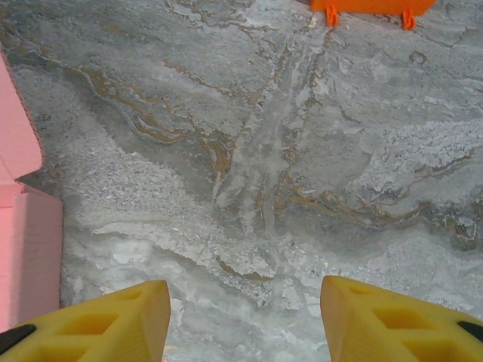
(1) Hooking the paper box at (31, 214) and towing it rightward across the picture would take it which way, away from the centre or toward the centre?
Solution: Toward the centre
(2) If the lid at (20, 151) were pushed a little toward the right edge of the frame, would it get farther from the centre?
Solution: No
